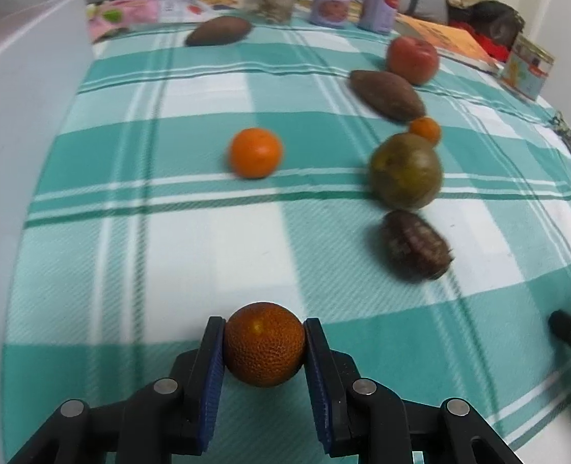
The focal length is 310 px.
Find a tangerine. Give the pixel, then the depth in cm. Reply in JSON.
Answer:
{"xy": [256, 152], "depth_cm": 18.1}

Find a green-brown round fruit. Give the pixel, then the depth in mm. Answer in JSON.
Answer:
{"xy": [405, 171], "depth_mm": 170}

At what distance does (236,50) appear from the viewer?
0.325m

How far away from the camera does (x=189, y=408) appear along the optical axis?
0.066 meters

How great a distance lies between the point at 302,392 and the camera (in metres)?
0.122

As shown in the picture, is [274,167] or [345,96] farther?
[345,96]

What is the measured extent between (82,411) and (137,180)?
0.155 m

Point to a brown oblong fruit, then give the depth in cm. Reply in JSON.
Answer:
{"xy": [385, 92], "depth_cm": 25.3}

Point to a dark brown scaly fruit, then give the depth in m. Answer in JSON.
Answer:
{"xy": [416, 243], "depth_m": 0.147}

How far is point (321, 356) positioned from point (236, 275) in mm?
74

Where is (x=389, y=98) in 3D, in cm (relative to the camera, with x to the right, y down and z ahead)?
(9.4, -11.9, 25.2)

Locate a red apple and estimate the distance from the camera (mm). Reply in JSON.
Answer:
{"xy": [411, 59], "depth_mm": 306}

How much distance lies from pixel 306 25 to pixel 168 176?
40.6 cm

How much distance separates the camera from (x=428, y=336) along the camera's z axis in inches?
5.70

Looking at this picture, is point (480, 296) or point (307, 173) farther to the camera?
point (307, 173)

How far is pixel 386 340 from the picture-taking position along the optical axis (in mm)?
141

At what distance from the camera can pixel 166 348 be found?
125 millimetres

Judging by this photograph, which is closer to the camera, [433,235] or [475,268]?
[433,235]

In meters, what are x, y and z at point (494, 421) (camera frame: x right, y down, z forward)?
(0.115, 0.098, 0.117)

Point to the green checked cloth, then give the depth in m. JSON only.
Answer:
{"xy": [174, 265], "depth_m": 0.151}

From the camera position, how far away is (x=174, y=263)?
0.152 metres

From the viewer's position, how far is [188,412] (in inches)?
2.57

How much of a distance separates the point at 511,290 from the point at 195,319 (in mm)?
198
